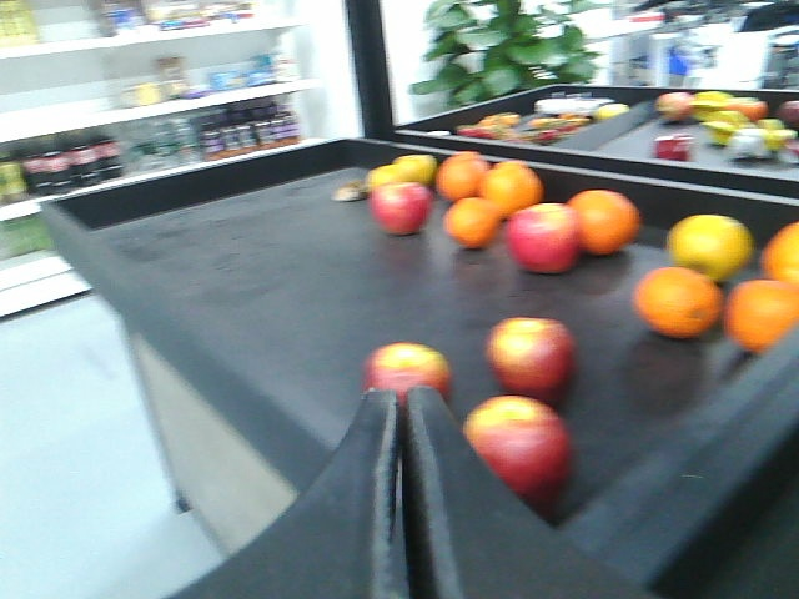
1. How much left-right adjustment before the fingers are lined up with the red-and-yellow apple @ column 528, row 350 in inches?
Right 4.5 inches.
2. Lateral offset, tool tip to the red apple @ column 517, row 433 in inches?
Right 3.3 inches.
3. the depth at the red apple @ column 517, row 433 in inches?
16.4 inches.
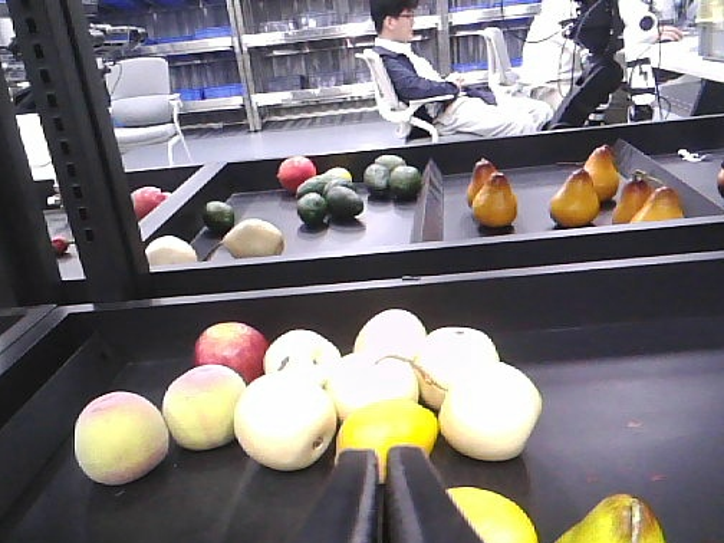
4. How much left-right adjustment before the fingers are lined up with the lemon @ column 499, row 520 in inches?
Right 3.1 inches.
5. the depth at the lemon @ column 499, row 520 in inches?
17.3 inches.
